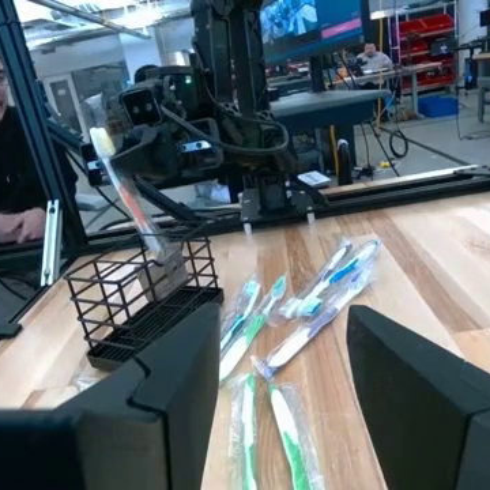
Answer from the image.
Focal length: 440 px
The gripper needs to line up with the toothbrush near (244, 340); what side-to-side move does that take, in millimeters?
10 millimeters left.
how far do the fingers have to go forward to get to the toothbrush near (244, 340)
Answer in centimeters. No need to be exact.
About 28 centimeters.
